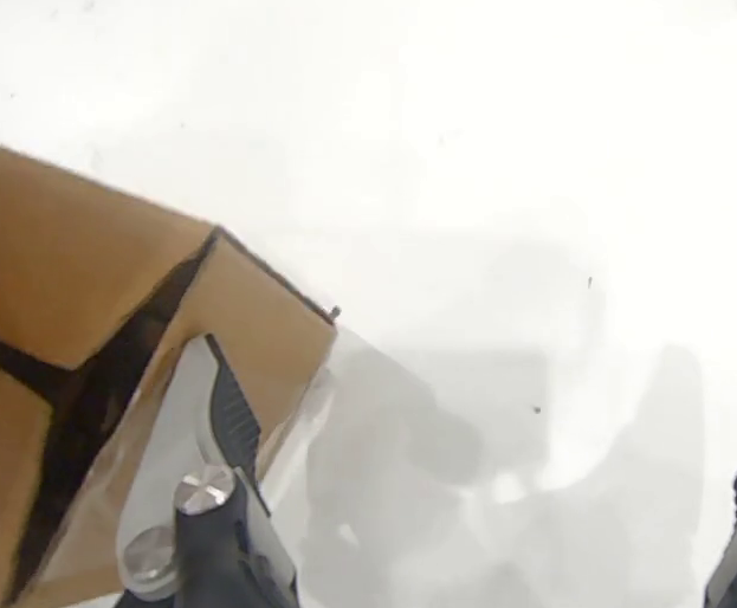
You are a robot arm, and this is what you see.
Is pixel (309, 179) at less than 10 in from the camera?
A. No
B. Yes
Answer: B. Yes
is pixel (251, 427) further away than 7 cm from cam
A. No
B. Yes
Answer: B. Yes
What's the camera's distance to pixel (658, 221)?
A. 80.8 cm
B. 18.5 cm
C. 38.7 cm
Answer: B. 18.5 cm
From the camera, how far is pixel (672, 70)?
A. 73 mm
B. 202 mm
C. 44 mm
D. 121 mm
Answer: B. 202 mm
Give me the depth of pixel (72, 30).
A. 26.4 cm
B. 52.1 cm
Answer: A. 26.4 cm
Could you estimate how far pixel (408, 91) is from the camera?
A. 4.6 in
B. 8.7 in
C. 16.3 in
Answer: B. 8.7 in
